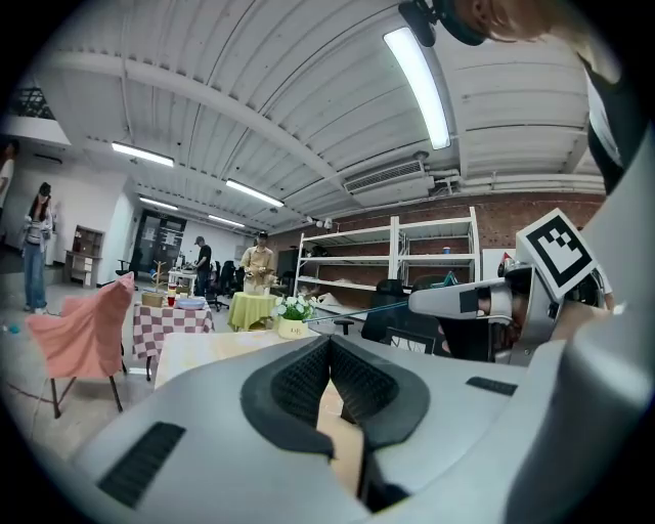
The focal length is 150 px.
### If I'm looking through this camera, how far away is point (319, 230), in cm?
373 cm

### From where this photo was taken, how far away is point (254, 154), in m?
2.12 m

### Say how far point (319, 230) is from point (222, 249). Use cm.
389 cm

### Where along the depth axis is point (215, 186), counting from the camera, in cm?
288 cm

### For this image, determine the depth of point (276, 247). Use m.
5.27 m

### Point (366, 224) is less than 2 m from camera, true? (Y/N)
N

